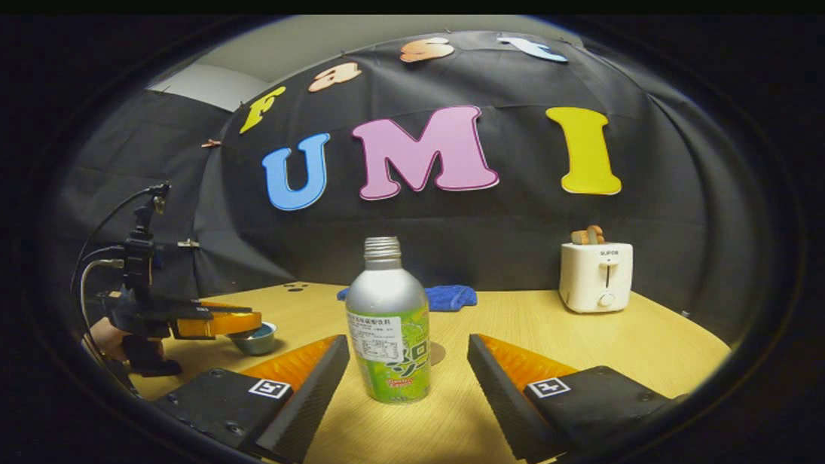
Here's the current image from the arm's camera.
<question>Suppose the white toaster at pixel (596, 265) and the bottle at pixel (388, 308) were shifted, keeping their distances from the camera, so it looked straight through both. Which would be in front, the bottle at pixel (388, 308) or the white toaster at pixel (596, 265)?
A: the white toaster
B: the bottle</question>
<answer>B</answer>
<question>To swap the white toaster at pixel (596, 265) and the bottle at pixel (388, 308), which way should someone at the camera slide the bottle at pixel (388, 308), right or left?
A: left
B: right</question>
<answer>B</answer>
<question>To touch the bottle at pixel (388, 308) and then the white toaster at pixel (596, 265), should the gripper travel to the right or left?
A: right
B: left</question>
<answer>A</answer>
